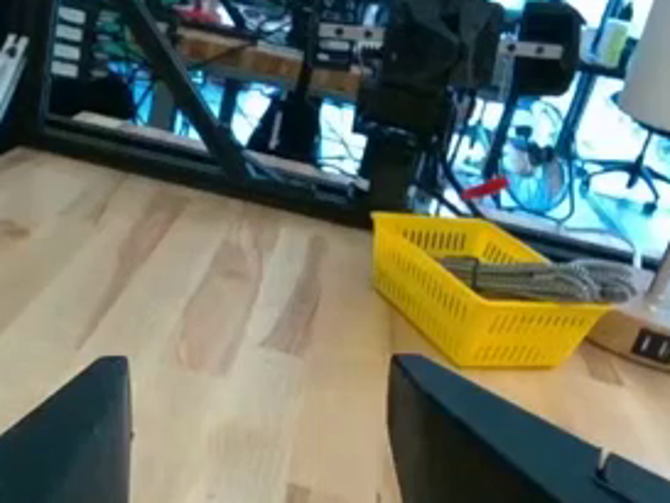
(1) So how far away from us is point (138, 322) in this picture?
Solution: 0.493 metres
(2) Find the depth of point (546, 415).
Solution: 0.522 metres
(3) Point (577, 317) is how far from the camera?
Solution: 0.560 metres
